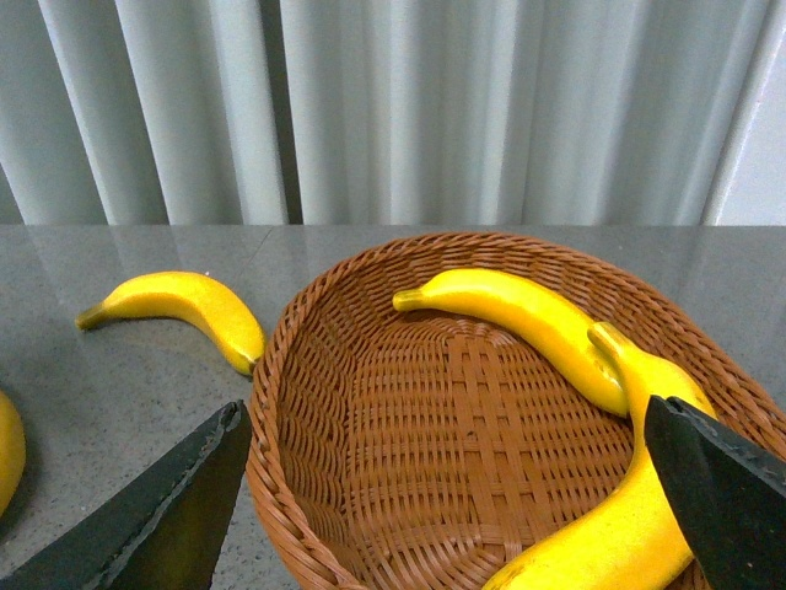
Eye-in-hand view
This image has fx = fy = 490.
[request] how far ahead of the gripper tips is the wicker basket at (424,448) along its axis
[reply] About 12.7 cm
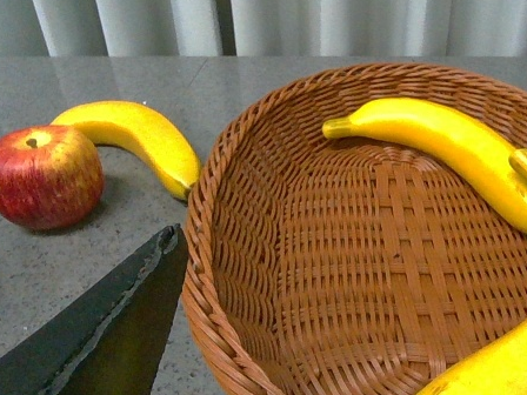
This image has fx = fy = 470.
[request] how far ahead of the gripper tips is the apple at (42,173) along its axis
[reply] About 17.4 cm
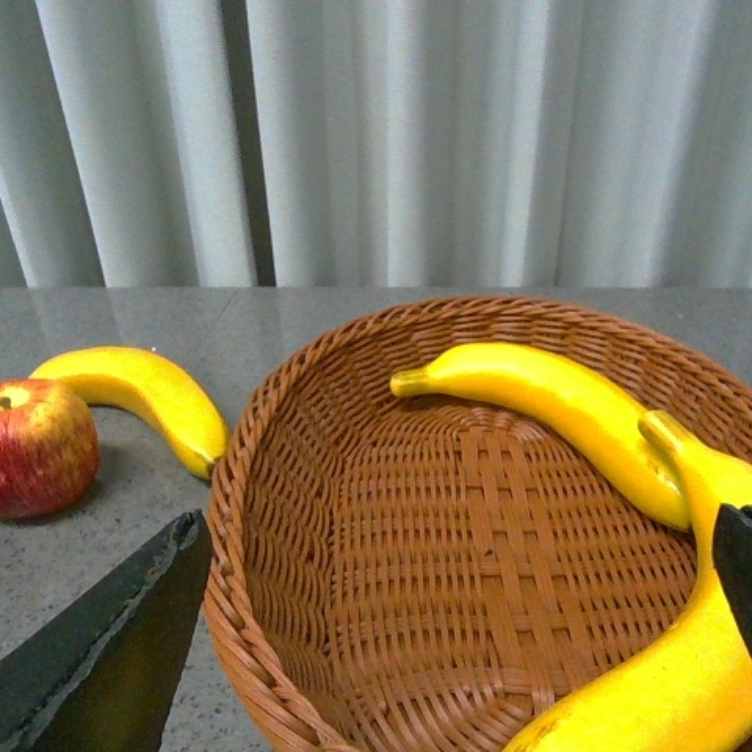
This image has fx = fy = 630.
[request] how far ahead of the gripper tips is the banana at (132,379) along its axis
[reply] About 26.8 cm
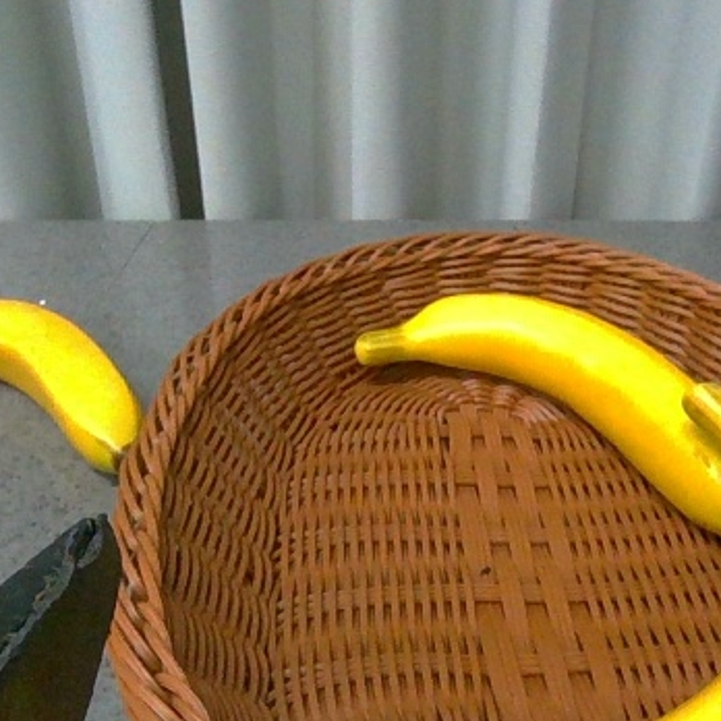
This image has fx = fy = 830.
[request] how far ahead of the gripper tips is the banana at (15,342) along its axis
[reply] About 26.7 cm
